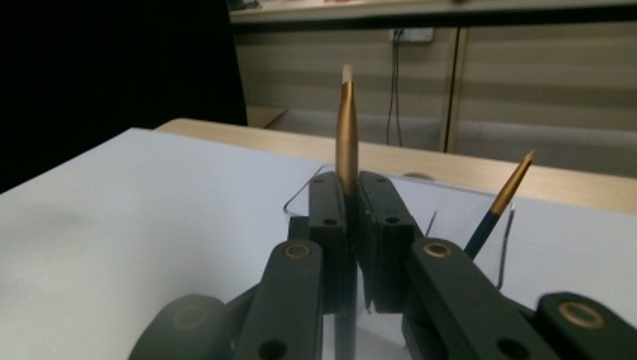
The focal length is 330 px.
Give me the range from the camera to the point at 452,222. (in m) 0.32
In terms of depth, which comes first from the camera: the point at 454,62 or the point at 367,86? point at 454,62
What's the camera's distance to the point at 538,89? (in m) 1.26
